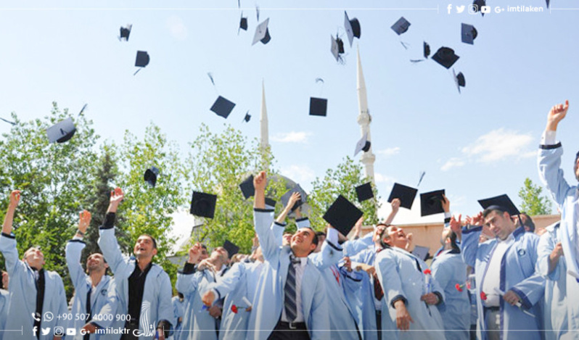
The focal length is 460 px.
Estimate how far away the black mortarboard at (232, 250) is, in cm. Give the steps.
Opposite edges: (225, 240), (235, 254)
Real span ≈ 27.6 cm
Span in the image = √((235 - 225)² + (254 - 240)²) = 17 px
Distance = focal length × real span / span in the image = 460 × 27.6 / 17 = 746.8 cm
